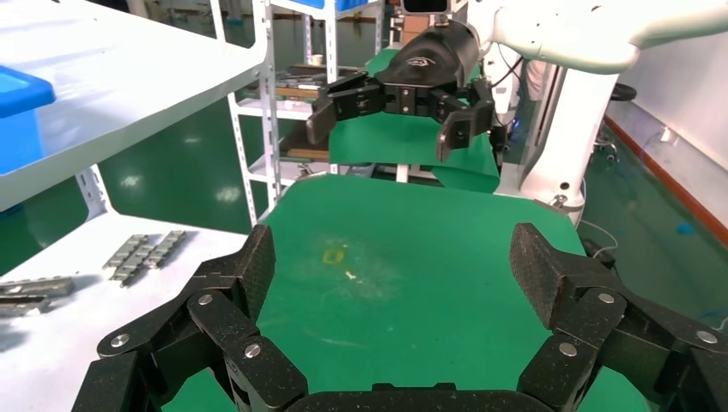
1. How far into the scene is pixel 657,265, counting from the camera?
192.4cm.
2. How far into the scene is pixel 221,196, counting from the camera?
224.1cm.
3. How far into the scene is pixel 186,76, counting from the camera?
50.1cm.
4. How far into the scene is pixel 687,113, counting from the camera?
257.5cm.
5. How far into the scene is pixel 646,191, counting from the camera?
259.9cm.
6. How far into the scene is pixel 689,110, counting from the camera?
255.9cm.
